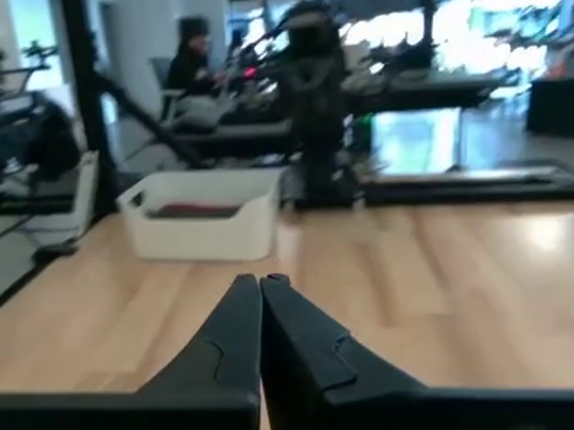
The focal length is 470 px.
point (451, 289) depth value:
505 mm
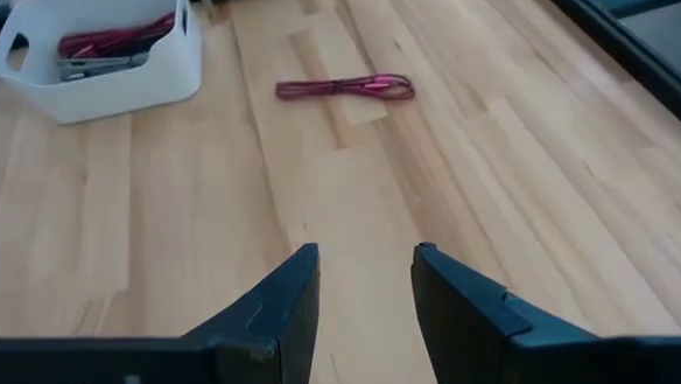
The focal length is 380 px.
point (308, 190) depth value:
354 mm
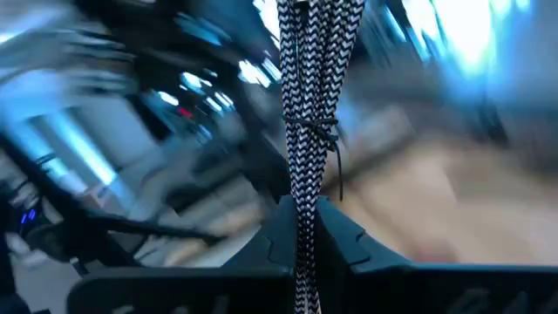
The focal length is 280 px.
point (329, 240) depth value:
74 mm
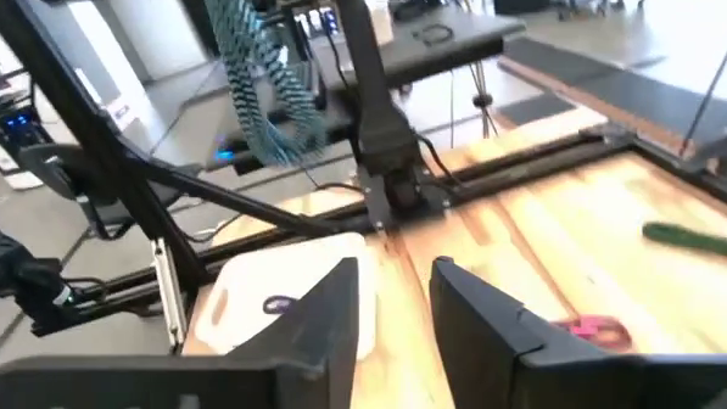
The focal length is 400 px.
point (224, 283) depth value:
510 mm
